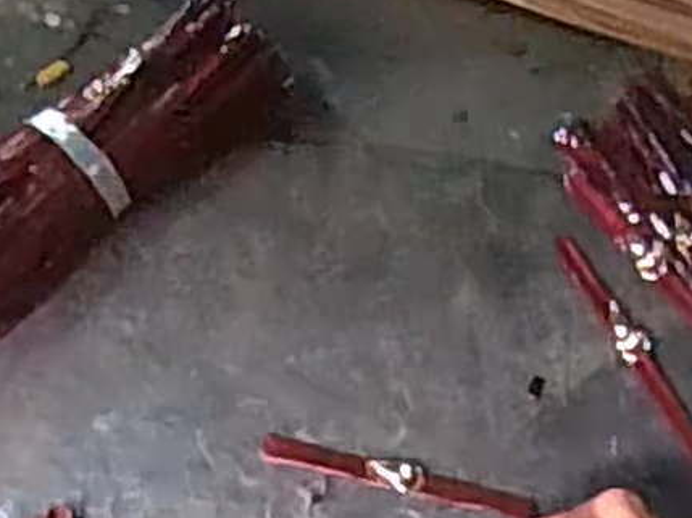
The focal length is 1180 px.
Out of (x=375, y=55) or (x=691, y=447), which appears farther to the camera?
(x=375, y=55)

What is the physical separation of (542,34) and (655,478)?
0.319 metres

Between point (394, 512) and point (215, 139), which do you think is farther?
point (215, 139)

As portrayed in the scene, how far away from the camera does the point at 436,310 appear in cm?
65.4

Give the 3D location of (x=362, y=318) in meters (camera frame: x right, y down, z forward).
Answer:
(0.009, 0.033, 0.655)

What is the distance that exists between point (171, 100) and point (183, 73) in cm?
1.8

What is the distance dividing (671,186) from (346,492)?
0.250 metres

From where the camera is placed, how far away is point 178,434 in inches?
24.74

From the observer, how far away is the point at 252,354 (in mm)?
648

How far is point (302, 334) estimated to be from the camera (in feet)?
2.137

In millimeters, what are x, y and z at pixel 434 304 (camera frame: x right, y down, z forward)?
(49, 25, 656)

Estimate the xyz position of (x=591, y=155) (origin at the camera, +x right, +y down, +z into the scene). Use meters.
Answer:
(0.143, -0.060, 0.683)

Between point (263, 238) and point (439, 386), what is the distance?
0.136 metres

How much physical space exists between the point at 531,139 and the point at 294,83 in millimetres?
152

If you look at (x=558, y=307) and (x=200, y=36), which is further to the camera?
(x=200, y=36)

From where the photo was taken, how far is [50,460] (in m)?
0.633

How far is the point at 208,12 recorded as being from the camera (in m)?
0.714

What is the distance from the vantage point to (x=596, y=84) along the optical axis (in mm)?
746

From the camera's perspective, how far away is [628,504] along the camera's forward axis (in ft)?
1.713

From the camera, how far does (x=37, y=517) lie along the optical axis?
596 millimetres

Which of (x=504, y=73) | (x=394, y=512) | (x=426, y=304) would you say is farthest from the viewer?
(x=504, y=73)

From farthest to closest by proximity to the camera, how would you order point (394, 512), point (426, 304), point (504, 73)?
1. point (504, 73)
2. point (426, 304)
3. point (394, 512)

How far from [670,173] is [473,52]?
173 mm
